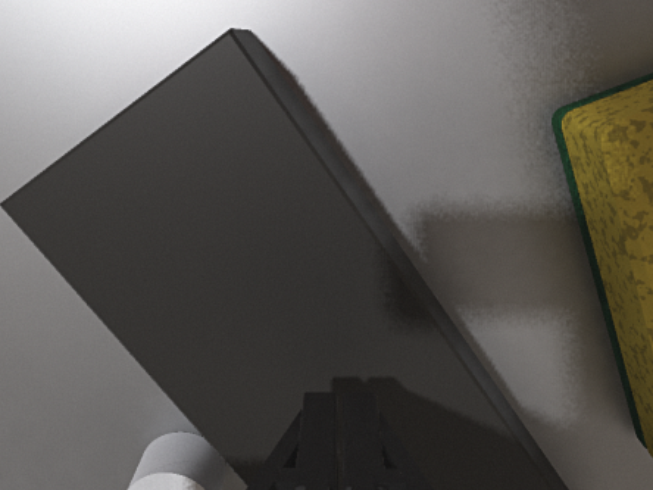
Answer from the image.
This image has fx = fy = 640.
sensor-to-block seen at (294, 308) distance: 0.132 m
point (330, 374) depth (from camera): 0.136 m
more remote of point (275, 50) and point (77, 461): point (77, 461)
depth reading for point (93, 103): 0.151 m
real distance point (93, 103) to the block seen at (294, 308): 0.070 m
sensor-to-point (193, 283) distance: 0.130 m
